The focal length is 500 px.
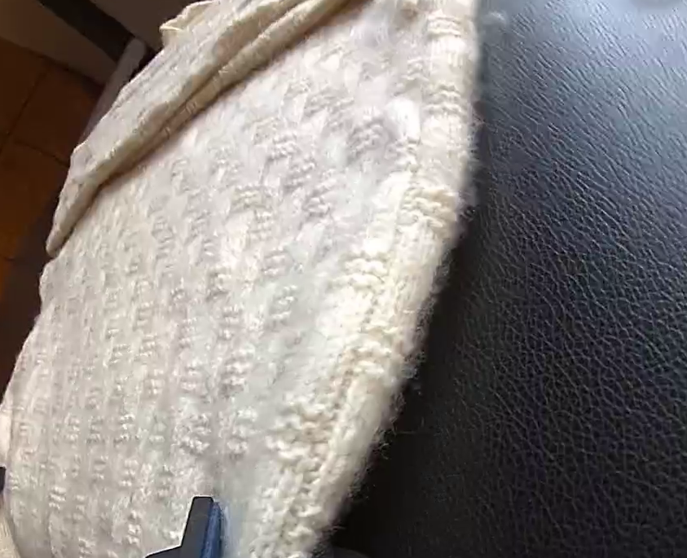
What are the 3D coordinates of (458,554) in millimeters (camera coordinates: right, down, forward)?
(29, 61, 101)

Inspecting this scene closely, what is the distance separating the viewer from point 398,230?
0.13 m

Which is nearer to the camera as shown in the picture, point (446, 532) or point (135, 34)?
point (446, 532)

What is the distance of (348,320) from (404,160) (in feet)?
0.17

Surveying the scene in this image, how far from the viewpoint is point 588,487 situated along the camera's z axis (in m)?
0.09

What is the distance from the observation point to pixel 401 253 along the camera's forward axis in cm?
12.7

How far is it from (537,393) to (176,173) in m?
0.24

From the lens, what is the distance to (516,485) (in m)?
0.10

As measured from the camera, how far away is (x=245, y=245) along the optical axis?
7.30 inches

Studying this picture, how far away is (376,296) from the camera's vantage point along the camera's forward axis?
0.12 meters

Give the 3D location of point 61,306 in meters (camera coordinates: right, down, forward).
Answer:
(-0.214, 0.015, 0.342)

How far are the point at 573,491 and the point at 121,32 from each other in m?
1.45

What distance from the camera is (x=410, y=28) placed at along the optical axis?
17.6cm

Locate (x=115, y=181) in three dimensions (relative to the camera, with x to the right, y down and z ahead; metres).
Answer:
(-0.186, -0.088, 0.387)

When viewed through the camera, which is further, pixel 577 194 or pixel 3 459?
pixel 3 459

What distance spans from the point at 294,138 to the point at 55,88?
1769 mm

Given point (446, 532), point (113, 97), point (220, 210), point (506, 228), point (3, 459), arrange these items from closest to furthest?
point (446, 532)
point (506, 228)
point (220, 210)
point (3, 459)
point (113, 97)

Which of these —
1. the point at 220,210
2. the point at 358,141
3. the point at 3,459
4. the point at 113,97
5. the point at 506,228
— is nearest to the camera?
the point at 506,228

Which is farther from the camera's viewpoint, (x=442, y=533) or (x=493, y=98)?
(x=493, y=98)

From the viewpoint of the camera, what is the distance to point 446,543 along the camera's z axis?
105mm

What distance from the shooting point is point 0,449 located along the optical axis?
0.32 meters

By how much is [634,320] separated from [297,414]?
8.0 cm
